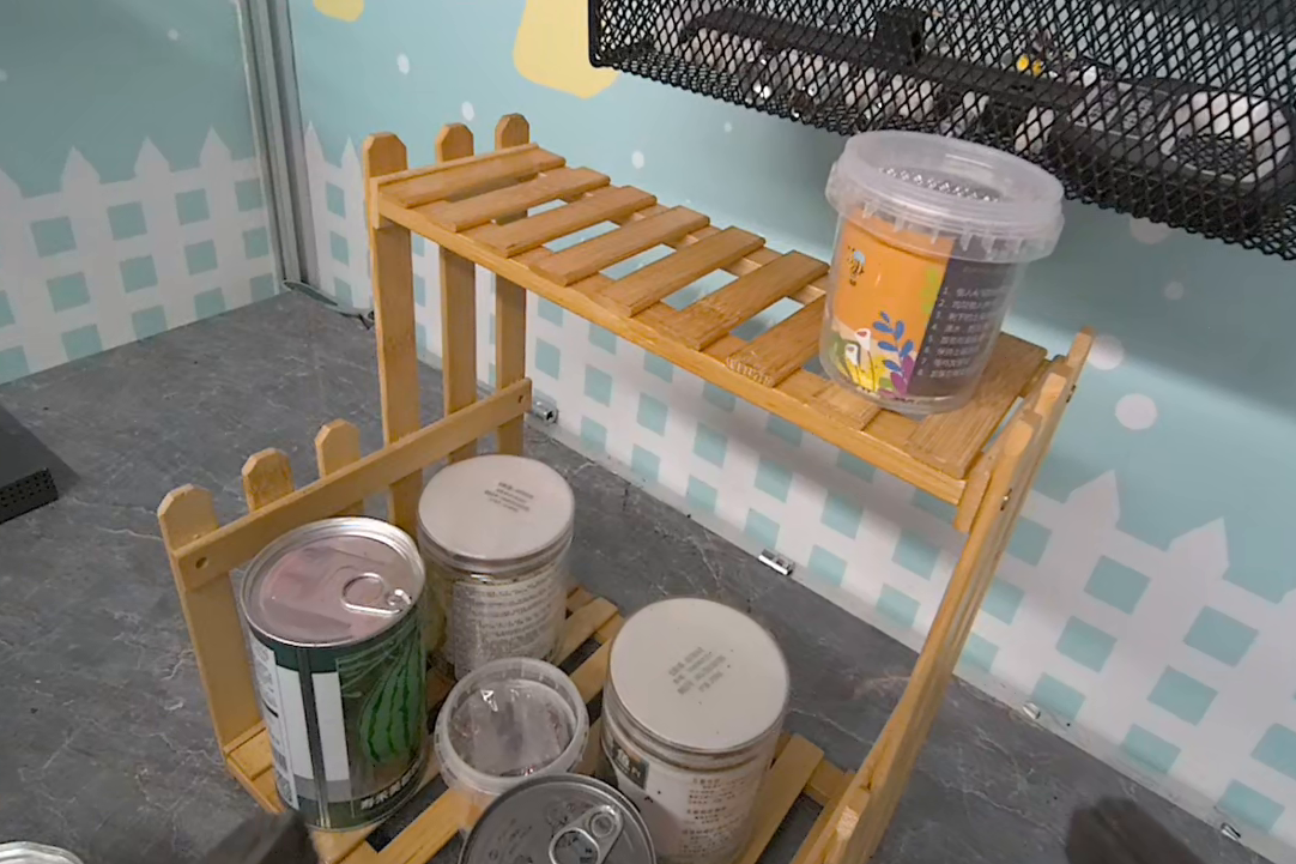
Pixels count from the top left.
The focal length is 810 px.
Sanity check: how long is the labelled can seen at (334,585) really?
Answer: ~13.7 cm.
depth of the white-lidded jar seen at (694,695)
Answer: ~36.0 cm.
